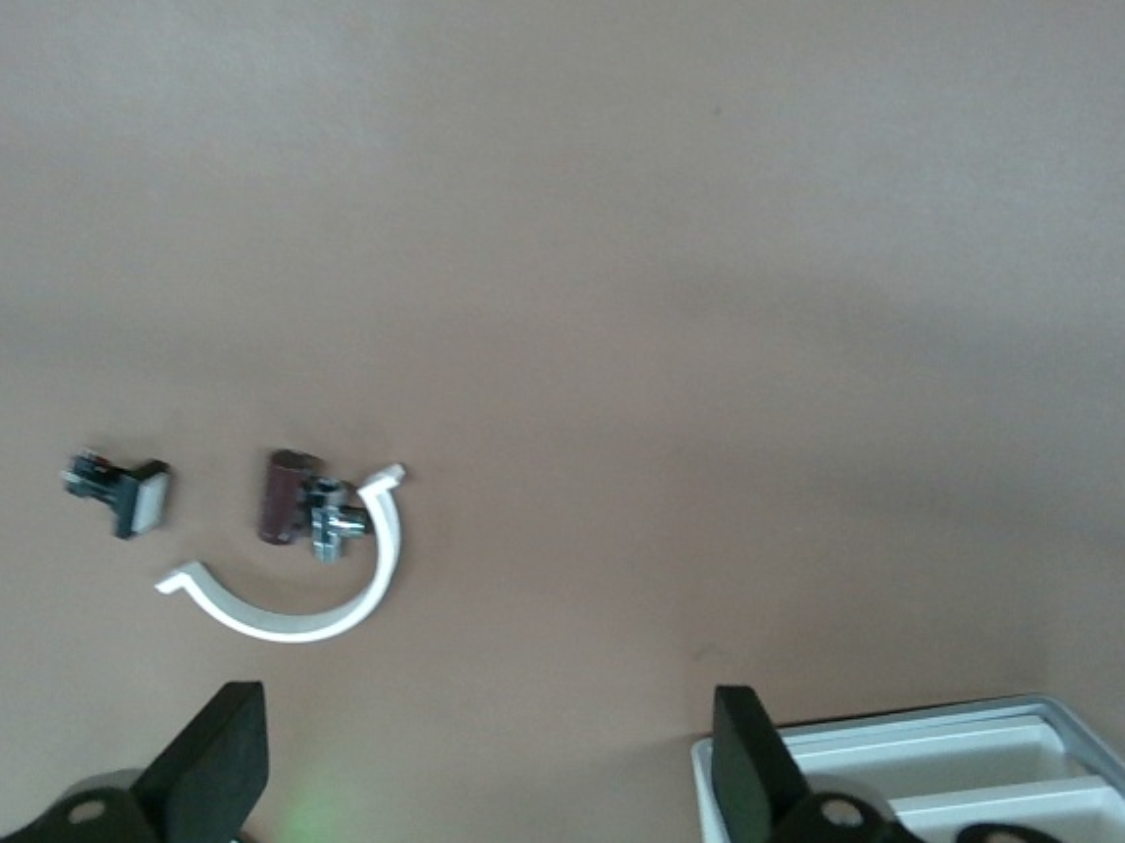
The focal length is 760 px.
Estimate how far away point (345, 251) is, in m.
0.482
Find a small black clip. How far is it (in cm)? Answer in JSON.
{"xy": [124, 491], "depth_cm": 50.9}
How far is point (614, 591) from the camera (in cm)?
56.4
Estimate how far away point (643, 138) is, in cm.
45.8
